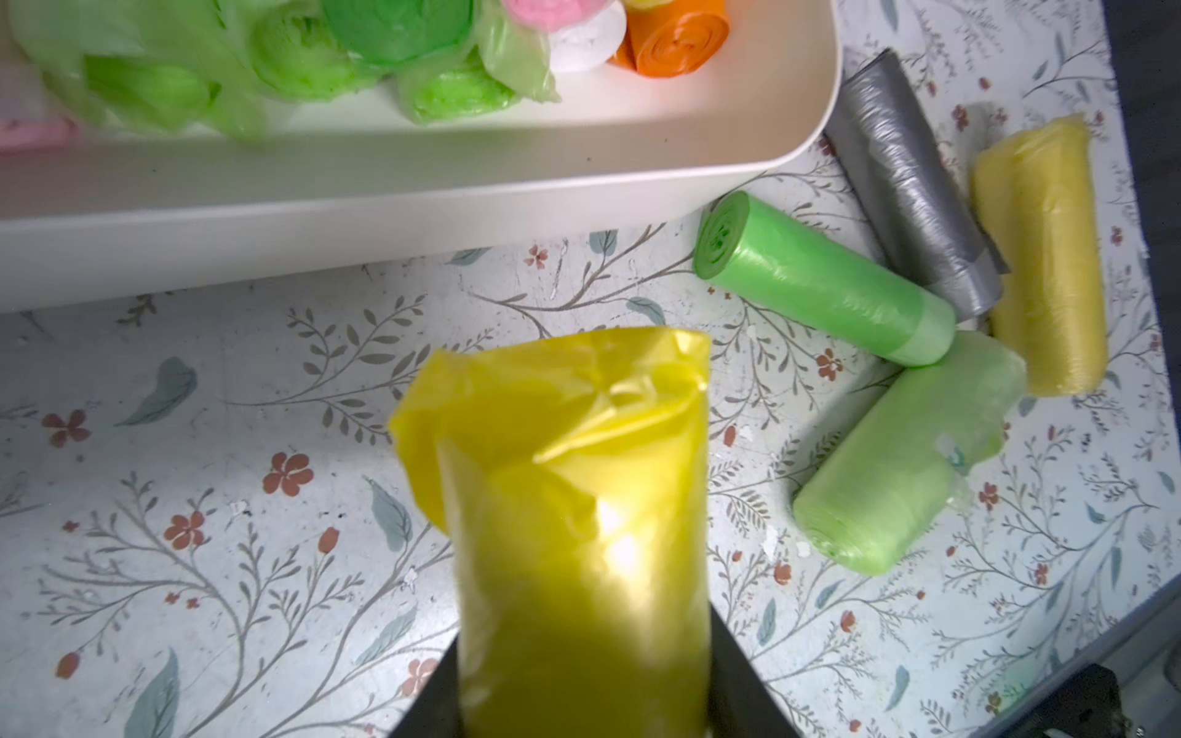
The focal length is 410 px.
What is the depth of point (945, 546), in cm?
27.0
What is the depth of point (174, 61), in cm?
11.9
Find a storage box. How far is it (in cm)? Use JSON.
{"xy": [129, 213], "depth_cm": 8.9}
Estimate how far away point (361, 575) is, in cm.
16.7
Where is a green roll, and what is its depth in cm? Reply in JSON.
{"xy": [764, 257], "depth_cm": 19.0}
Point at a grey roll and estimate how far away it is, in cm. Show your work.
Location: (941, 252)
Edge pixels: (850, 77), (974, 316)
Size in pixels = √((974 − 850)² + (316 − 77)²) = 269 px
Real size ≈ 14.1 cm
Distance = focal length × real size ÷ size in pixels = 410 × 14.1 ÷ 269 = 21.5 cm
